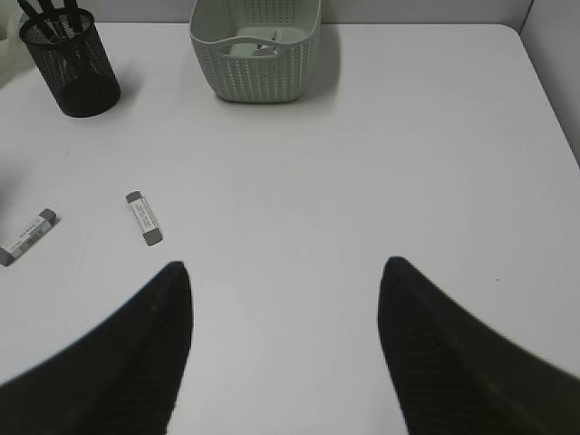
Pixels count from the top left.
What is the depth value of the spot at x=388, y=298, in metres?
Approximately 0.111 m.
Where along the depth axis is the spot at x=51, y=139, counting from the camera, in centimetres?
It's about 52.6 cm away.
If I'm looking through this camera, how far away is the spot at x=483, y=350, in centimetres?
Approximately 7.7 cm.
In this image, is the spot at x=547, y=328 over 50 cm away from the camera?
No
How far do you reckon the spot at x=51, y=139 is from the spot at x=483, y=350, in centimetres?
Best guess: 55.8 cm.
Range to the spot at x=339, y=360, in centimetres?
The spot at x=339, y=360 sits about 34.9 cm away.
